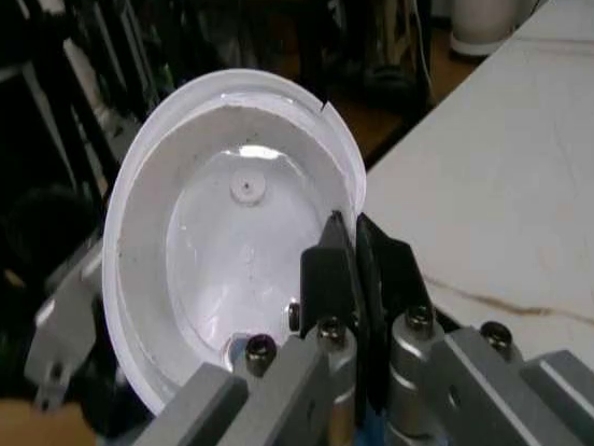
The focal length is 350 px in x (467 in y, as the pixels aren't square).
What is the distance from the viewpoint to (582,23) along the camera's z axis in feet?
1.606

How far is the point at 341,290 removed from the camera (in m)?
0.101

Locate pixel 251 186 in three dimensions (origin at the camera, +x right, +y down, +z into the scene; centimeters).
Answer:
(-2.1, -1.3, 16.4)

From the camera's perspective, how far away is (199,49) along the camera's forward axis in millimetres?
1930

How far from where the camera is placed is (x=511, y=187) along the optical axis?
32.2cm

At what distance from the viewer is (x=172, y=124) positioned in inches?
6.16

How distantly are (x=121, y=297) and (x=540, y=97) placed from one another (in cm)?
46.4

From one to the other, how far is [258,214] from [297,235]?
1.9 cm

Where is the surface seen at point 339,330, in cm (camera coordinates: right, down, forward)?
(1.1, 2.0, 8.7)

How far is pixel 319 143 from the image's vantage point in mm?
152

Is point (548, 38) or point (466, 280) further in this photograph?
point (548, 38)

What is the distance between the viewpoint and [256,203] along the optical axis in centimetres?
16.4

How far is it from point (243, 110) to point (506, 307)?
21.7 centimetres

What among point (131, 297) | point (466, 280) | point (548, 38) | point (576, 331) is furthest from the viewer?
point (548, 38)

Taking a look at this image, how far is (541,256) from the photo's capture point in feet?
0.877

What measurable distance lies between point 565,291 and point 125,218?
0.948 feet

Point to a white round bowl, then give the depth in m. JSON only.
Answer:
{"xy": [218, 241], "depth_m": 0.163}

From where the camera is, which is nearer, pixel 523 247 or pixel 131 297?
pixel 131 297
